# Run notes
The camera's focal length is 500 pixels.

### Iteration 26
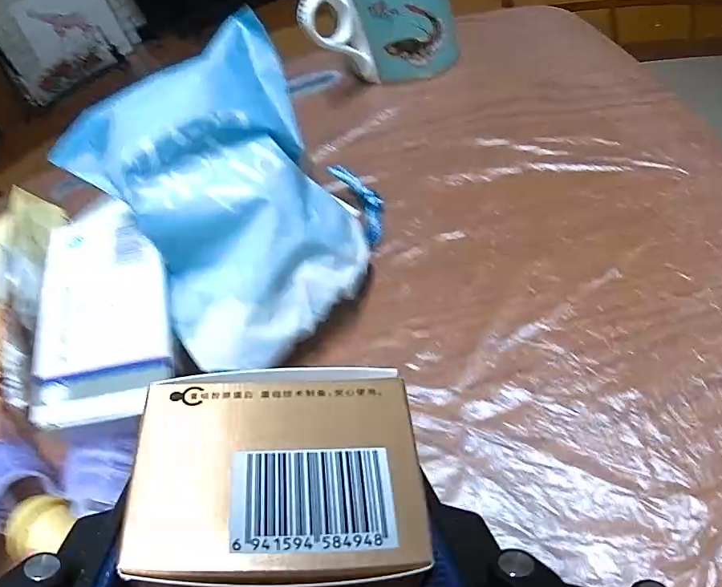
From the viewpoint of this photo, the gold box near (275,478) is 8.3 cm away.
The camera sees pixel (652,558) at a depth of 12.1 cm.

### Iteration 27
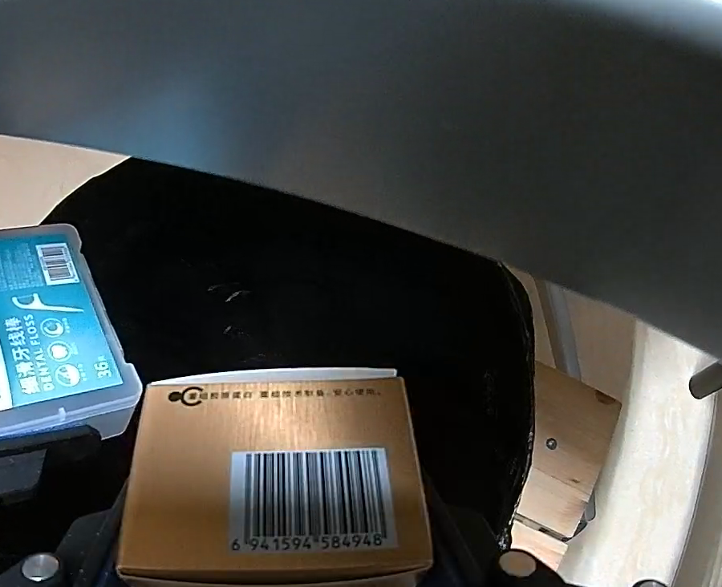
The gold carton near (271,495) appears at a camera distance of 7.8 cm.
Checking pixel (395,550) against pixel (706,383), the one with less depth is pixel (395,550).
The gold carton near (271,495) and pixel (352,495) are 1.4 cm apart.

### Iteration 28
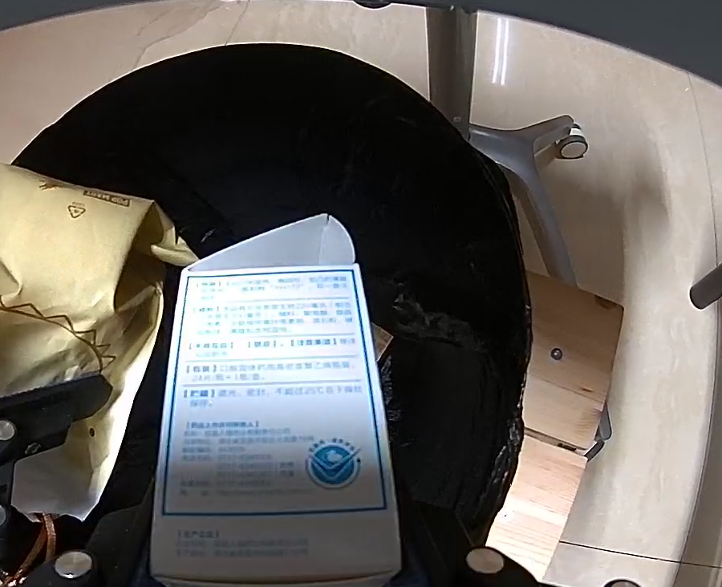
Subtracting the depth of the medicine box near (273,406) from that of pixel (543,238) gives 65.1 cm.
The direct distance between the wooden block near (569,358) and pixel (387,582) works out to 32.3 cm.
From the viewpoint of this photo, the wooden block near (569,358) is 35.9 cm away.

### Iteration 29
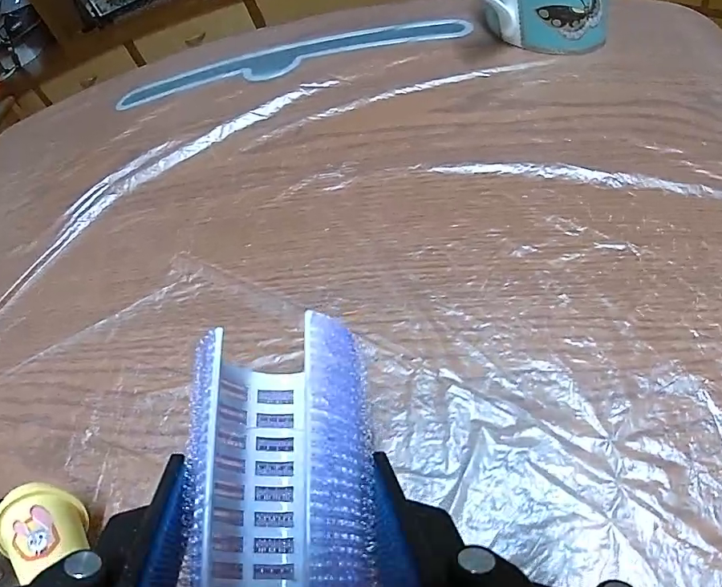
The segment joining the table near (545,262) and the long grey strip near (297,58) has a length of 22.8 cm.

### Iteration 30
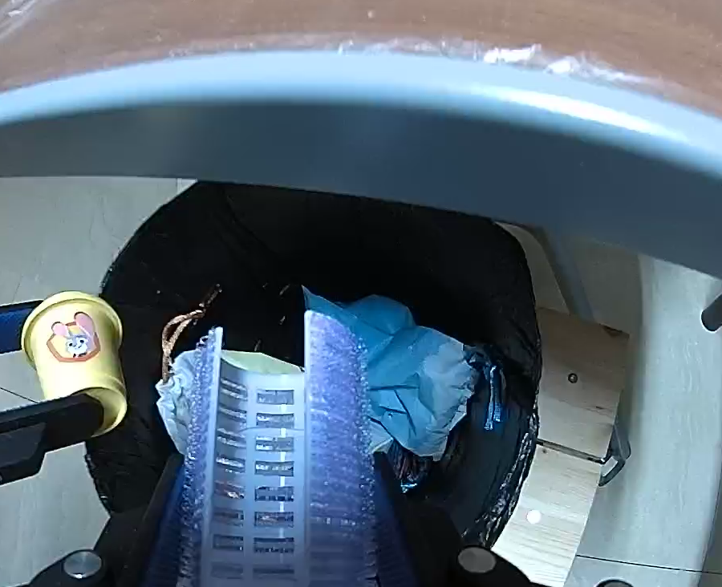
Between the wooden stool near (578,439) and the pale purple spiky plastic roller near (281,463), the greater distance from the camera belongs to the wooden stool.
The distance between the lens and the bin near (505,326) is 23.9 cm.
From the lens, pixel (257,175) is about 12.6 cm away.
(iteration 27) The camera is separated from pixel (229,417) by 8.7 cm.
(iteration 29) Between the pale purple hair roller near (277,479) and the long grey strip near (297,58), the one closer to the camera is the pale purple hair roller.
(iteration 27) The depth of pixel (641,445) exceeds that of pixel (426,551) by 66.3 cm.
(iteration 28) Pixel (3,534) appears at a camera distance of 7.3 cm.
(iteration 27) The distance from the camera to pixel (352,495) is 7.9 cm.
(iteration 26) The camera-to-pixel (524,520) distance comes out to 14.1 cm.
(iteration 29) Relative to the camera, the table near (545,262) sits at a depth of 18.2 cm.
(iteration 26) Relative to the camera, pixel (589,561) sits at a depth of 12.7 cm.
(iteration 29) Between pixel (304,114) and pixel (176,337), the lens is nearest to pixel (176,337).
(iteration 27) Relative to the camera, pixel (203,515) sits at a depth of 7.3 cm.
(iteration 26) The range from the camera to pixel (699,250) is 18.6 cm.
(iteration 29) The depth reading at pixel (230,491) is 9.7 cm.
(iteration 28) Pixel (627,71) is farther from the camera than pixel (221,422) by 87.9 cm.
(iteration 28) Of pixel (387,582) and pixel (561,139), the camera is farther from pixel (561,139).
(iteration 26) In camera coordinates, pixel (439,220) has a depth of 23.1 cm.
